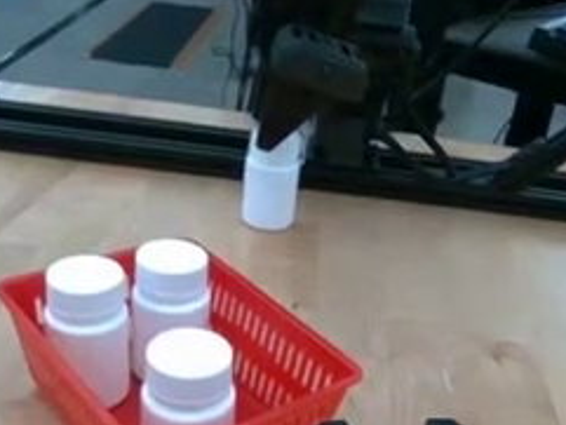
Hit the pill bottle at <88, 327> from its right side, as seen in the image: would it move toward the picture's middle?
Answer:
no
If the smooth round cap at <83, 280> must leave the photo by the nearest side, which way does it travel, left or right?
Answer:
left
